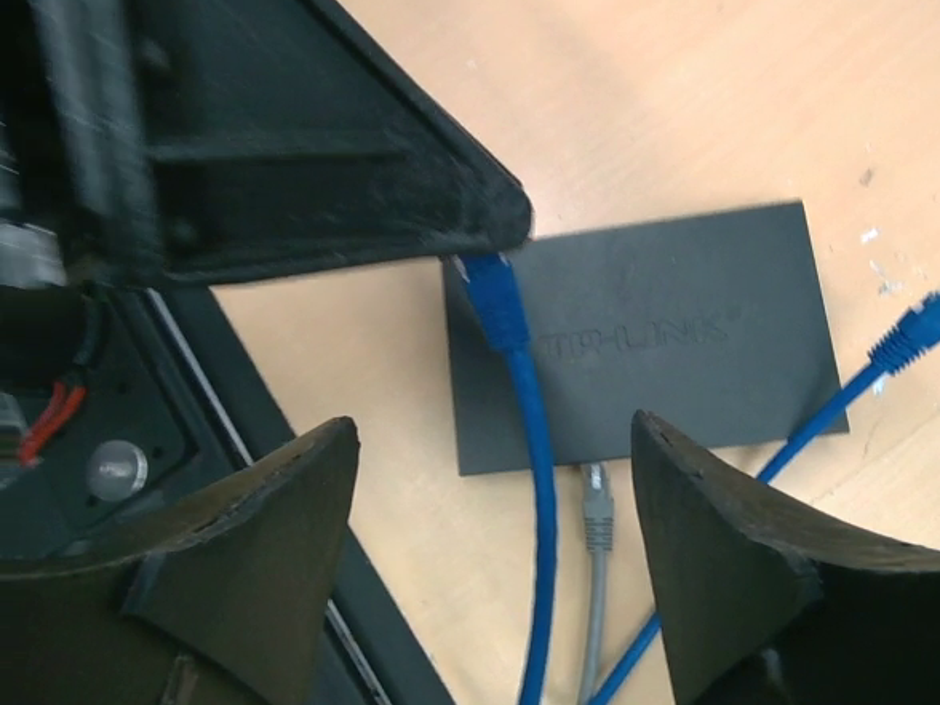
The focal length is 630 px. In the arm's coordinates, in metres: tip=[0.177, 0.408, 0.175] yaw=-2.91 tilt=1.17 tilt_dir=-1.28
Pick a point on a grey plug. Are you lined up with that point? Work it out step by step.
Grey plug: at (593, 513)
Where the gripper would land, going straight down: (551, 480)
Error right in the image ~ 0.018 m
Error up in the image ~ -0.016 m
Image right, in the arm's axes = (cos(yaw), sin(yaw)) = (cos(-2.91), sin(-2.91)) = (-0.973, -0.230)
Image up, in the arm's axes = (-sin(yaw), cos(yaw)) = (0.230, -0.973)
Move = error right * image right + error up * image up = 0.018 * (-0.973, -0.230) + (-0.016) * (0.230, -0.973) = (-0.021, 0.011) m
Target = tip + move = (0.177, 0.408) + (-0.021, 0.011) = (0.156, 0.419) m
Distance to move = sqrt((-0.021)**2 + 0.011**2) = 0.024 m
Lined up (within 0.02 m)? 0.024 >= 0.02, so no
